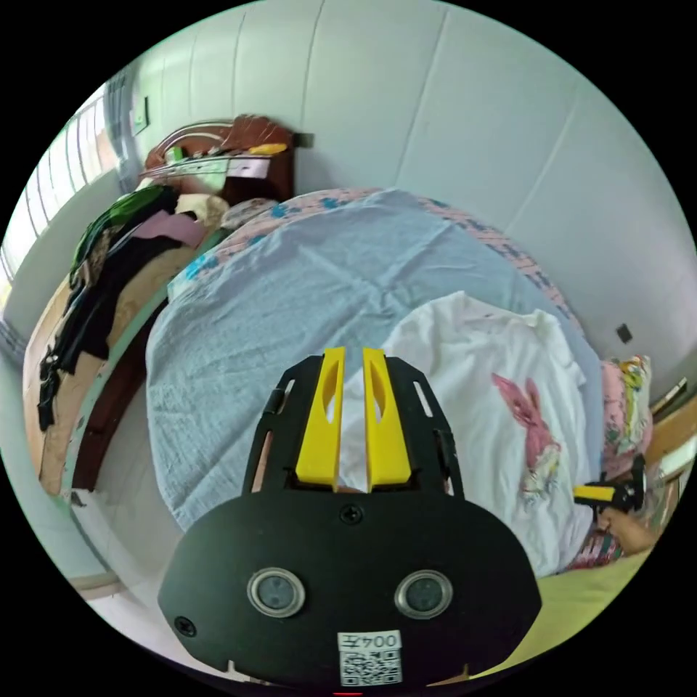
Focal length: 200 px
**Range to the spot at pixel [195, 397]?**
30.8 cm or so.

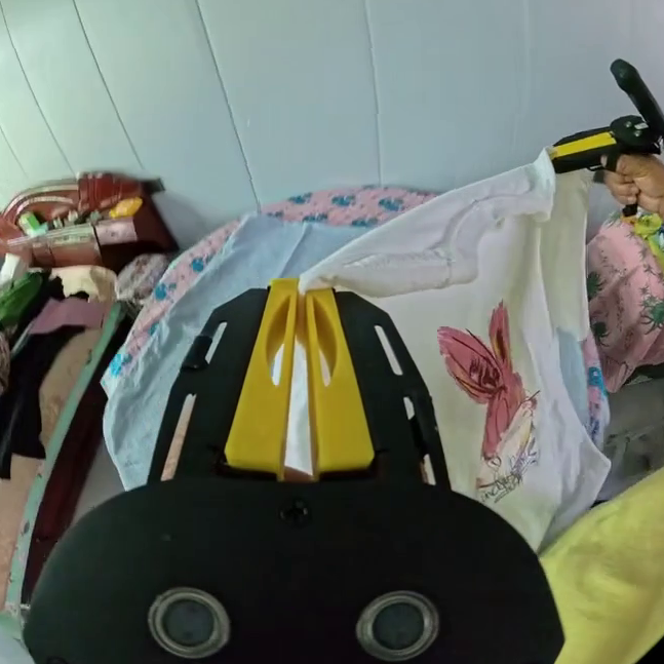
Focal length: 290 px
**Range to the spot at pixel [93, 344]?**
155.4 cm or so.

